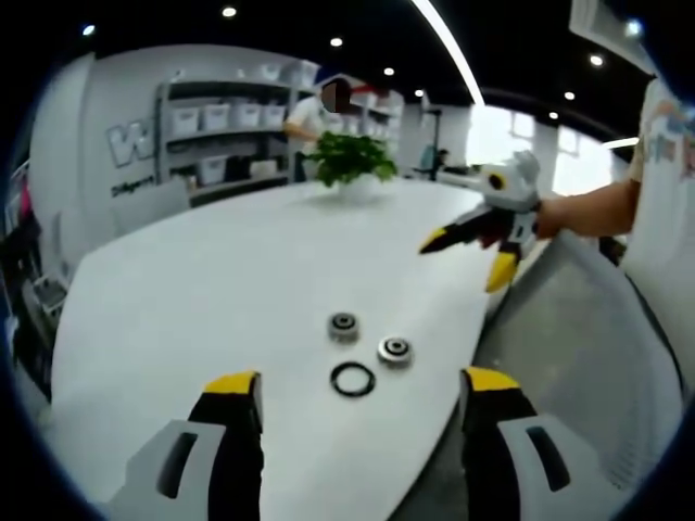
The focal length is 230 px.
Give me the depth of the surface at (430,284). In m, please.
0.410 m
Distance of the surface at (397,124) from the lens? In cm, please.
400.6 cm
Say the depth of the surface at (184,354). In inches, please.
9.0 in
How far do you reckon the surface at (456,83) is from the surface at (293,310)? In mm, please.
5410 mm
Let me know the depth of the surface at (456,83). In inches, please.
131.5 in
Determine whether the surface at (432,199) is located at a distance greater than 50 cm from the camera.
yes
